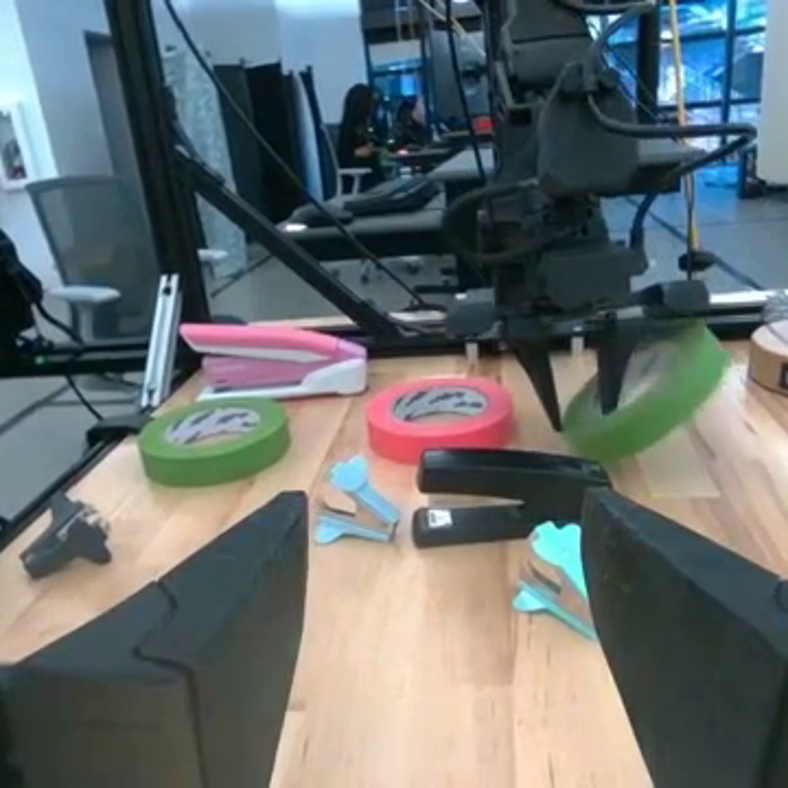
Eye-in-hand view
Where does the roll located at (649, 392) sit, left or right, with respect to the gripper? Easy: right.
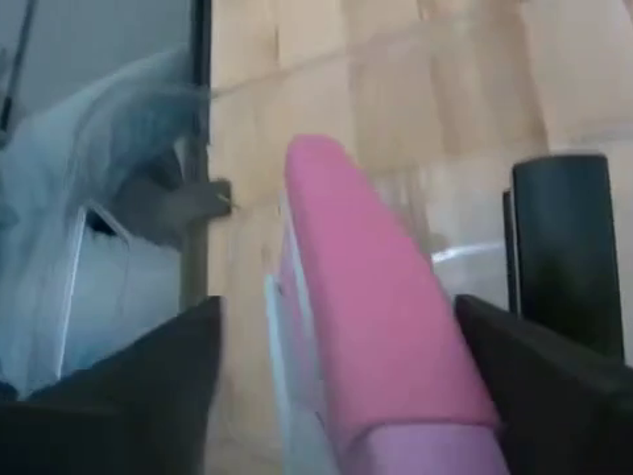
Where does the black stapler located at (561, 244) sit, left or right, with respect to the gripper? Easy: right.
